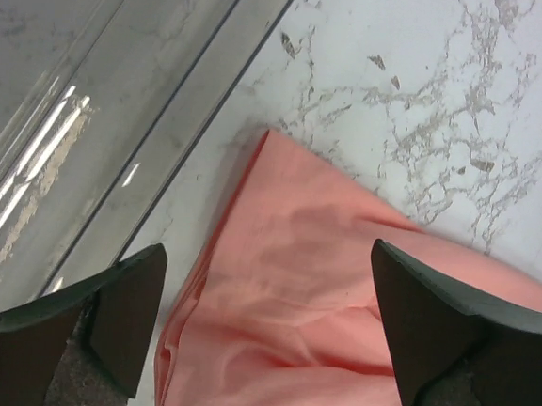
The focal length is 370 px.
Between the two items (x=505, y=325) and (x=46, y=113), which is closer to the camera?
(x=505, y=325)

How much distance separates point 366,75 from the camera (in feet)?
0.80

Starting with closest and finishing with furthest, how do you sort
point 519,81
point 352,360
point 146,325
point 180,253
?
point 146,325 < point 180,253 < point 352,360 < point 519,81

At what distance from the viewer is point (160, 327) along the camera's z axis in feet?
0.72

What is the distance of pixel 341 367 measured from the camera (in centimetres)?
26.1

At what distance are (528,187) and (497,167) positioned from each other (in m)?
0.04

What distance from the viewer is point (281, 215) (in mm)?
239

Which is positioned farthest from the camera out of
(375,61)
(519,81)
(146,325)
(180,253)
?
(519,81)

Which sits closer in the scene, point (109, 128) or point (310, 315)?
point (109, 128)

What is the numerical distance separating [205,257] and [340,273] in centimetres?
9.1

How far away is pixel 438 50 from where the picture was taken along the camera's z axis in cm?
25.7

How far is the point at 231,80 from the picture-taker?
0.700 ft

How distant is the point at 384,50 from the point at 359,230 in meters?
0.12

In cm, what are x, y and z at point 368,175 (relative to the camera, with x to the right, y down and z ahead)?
(6.8, -1.9, 25.7)

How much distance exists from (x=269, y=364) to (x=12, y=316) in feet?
0.58

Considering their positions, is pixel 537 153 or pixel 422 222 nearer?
pixel 422 222

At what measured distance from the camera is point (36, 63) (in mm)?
179

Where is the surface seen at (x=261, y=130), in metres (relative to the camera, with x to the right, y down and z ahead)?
(-0.006, -0.044, 0.225)

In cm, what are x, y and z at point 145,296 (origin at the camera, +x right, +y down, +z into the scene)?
(-4.3, 3.2, 12.6)

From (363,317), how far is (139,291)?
19.4cm

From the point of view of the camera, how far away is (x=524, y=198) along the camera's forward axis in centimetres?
31.5

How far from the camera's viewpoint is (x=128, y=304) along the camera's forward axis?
111mm

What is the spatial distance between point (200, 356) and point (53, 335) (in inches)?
5.64
